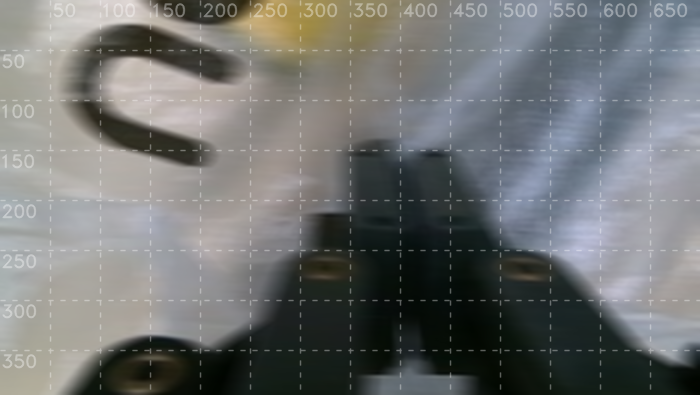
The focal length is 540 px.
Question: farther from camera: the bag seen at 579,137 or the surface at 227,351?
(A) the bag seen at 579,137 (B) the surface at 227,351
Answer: (A)

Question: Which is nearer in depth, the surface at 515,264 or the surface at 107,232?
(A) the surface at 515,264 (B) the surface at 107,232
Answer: (A)

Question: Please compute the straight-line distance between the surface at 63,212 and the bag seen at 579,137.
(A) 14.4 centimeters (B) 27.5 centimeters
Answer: (A)

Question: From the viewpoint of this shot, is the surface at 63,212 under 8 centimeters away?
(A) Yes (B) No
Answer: (B)

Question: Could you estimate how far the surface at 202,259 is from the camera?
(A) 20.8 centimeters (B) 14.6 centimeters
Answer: (B)

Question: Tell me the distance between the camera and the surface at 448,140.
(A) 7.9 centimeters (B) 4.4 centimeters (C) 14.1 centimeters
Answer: (C)

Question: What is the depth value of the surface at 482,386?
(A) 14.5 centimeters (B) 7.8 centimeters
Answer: (B)

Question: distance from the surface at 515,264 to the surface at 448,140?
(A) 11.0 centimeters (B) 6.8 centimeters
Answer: (B)

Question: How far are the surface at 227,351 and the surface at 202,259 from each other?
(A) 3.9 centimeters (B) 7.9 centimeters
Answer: (B)

